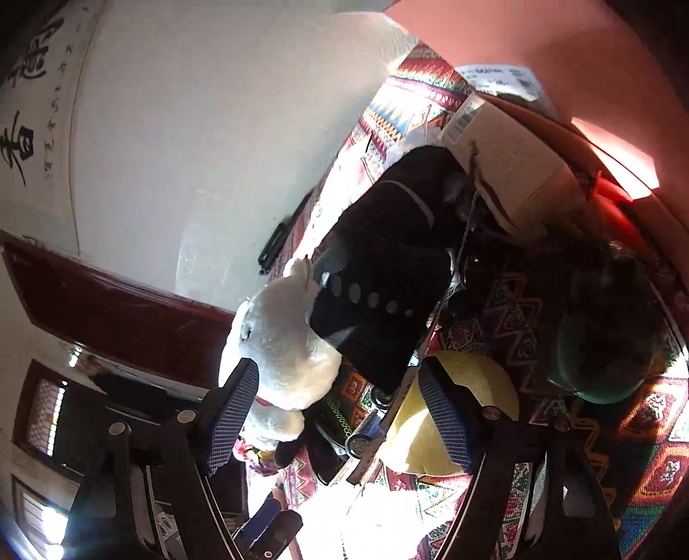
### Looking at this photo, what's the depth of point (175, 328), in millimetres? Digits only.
1416

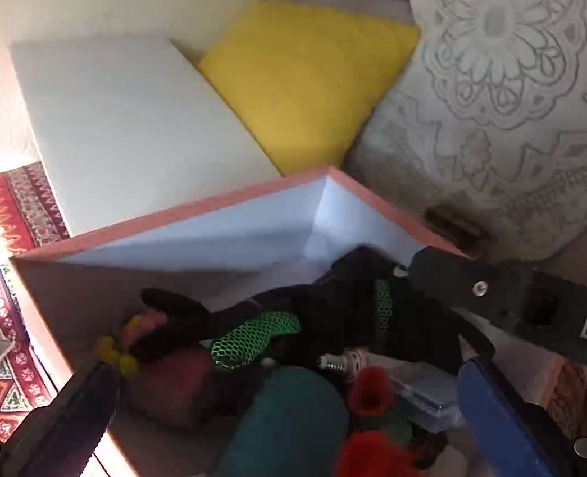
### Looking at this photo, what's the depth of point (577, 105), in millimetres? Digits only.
444

